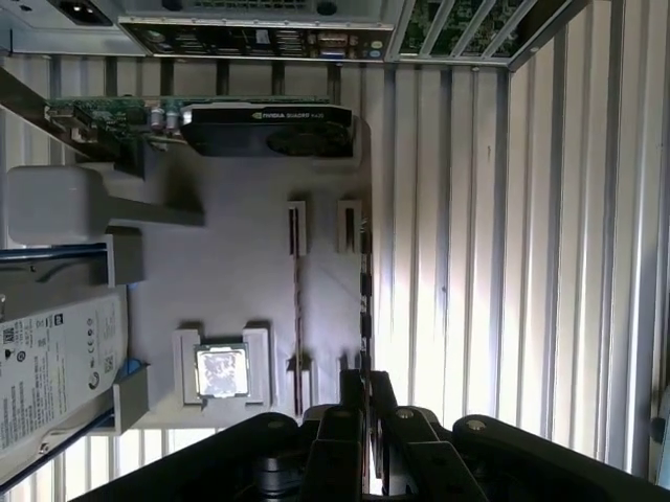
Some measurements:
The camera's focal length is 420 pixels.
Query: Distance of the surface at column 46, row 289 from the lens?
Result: 21.0 centimeters.
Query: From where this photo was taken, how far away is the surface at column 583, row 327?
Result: 30.0 centimeters.
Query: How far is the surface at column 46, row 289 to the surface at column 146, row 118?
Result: 10.2 centimeters.
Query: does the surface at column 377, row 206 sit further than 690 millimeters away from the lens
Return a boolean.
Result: False
